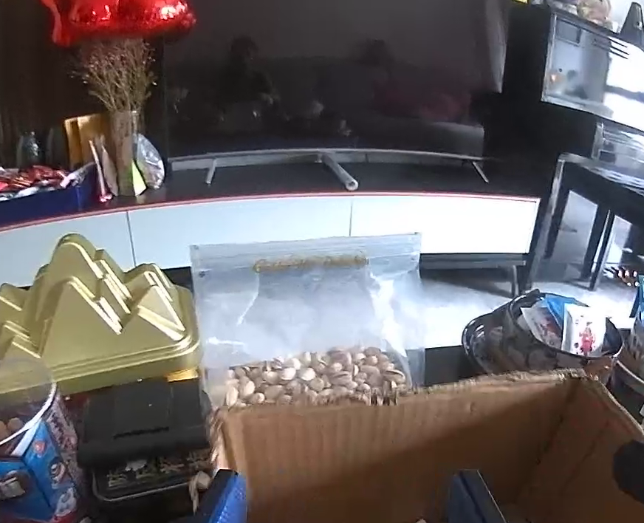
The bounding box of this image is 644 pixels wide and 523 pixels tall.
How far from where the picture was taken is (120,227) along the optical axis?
1.207 meters

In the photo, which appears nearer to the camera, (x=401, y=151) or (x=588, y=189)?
(x=401, y=151)

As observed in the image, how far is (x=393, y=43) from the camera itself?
1432 millimetres

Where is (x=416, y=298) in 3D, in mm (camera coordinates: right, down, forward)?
(90, 34, 426)

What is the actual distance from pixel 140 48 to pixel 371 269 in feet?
4.038

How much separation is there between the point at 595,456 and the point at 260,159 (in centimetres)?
144.6

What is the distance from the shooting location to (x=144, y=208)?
1204 mm

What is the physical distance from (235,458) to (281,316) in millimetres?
178

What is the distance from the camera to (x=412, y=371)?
44.5 centimetres

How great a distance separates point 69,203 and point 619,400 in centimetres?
133.8

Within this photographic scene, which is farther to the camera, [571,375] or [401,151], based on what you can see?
[401,151]

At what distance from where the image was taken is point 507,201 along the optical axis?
1.416m

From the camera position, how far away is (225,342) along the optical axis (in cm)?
39.3

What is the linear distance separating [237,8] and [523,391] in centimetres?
143.2

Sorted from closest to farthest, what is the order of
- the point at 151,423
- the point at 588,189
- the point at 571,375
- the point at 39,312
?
the point at 571,375 < the point at 151,423 < the point at 39,312 < the point at 588,189

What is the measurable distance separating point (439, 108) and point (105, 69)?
1.129 m

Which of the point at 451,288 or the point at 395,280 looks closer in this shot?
the point at 395,280

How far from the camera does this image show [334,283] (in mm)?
399

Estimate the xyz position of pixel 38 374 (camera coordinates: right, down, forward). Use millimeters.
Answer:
(-214, 72, 286)

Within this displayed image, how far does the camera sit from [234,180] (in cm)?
139.1

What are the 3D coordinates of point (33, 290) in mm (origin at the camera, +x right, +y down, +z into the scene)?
(-242, 11, 327)

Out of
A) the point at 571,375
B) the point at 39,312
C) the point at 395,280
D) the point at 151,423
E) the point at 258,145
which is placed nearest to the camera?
the point at 571,375

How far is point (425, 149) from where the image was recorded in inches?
63.99
